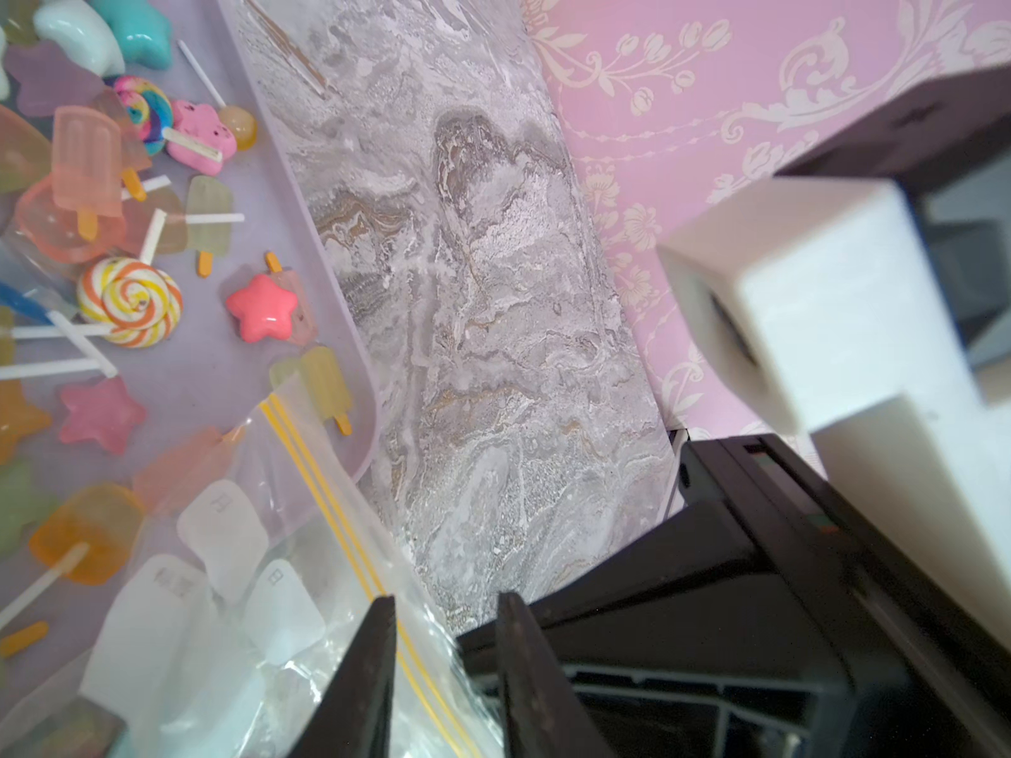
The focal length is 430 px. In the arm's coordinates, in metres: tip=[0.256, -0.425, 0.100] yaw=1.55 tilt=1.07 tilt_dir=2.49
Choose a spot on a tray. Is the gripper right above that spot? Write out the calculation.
Tray: at (198, 380)
Where the gripper would land: (273, 581)
Gap right in the picture ~ -0.034 m
Gap up in the picture ~ 0.061 m
Picture right, in the arm's axes = (cos(yaw), sin(yaw)) = (cos(1.55), sin(1.55)) = (0.021, 1.000)
Picture up, in the arm's axes = (-sin(yaw), cos(yaw)) = (-1.000, 0.021)
Move = gap right * picture right + gap up * picture up = -0.034 * (0.021, 1.000) + 0.061 * (-1.000, 0.021) = (-0.062, -0.033) m
Target = tip + move = (0.256, -0.425) + (-0.062, -0.033) = (0.194, -0.458) m
Distance to move = sqrt((-0.062)**2 + (-0.033)**2) = 0.070 m
Lined up (within 0.02 m)? 0.070 >= 0.02, so no
